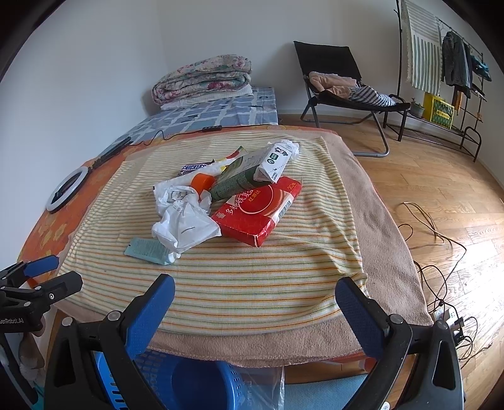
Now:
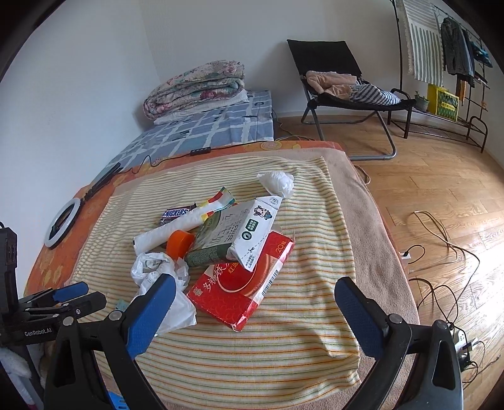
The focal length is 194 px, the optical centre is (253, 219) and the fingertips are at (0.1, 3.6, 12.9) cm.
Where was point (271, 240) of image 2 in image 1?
[283, 182]
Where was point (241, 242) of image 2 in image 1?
[267, 164]
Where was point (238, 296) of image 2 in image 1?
[258, 216]
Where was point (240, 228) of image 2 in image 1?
[265, 157]
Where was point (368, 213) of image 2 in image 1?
[360, 178]
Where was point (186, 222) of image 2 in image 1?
[206, 171]
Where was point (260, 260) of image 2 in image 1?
[275, 193]
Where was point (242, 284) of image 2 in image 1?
[261, 208]
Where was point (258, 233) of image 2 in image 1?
[279, 162]
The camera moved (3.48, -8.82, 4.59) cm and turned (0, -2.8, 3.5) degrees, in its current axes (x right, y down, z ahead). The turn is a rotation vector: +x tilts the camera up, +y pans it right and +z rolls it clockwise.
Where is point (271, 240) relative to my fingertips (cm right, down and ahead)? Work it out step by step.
In image 1: (283, 182)
Lens distortion: small
With the camera's turn undone = (283, 182) rotated by (0, 2.8, -3.5) degrees = (290, 180)
Disparity in y = 180 - 240 = -60 px
Pixels from centre = 180 - 219 = -39 px
Depth = (focal length · move down - pixels from centre · move ahead) / disparity = (194 · (-8.82) - (-39) · 4.59) / (-60) = (-1711.08 - (-179.01)) / (-60) = -1532.07 / (-60) = 25.5 cm
Right of the camera = (x - centre x) · depth / focal length = (271 - 253) · 25.5 / 194 = 2.4 cm
Down from the camera = (y - centre y) · depth / focal length = (240 - 219) · 25.5 / 194 = 2.8 cm
From the fingertips = (right, down, depth) - fingertips = (2.4, 2.8, 25.5) - (0.1, 3.6, 12.9) = (2.3, -0.8, 12.6) cm
Between the fingers? no
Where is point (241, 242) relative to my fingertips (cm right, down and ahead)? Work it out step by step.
In image 1: (267, 164)
Lens distortion: small
With the camera's turn undone = (267, 164) rotated by (0, 2.8, -3.5) degrees = (273, 163)
Disparity in y = 163 - 242 = -79 px
Pixels from centre = 163 - 219 = -56 px
Depth = (focal length · move down - pixels from centre · move ahead) / disparity = (194 · (-8.82) - (-56) · 4.59) / (-79) = (-1711.08 - (-257.04)) / (-79) = -1454.04 / (-79) = 18.4 cm
Right of the camera = (x - centre x) · depth / focal length = (241 - 253) · 18.4 / 194 = -1.1 cm
Down from the camera = (y - centre y) · depth / focal length = (242 - 219) · 18.4 / 194 = 2.2 cm
From the fingertips = (right, down, depth) - fingertips = (-1.1, 2.2, 18.4) - (0.1, 3.6, 12.9) = (-1.2, -1.4, 5.5) cm
Between the fingers? no
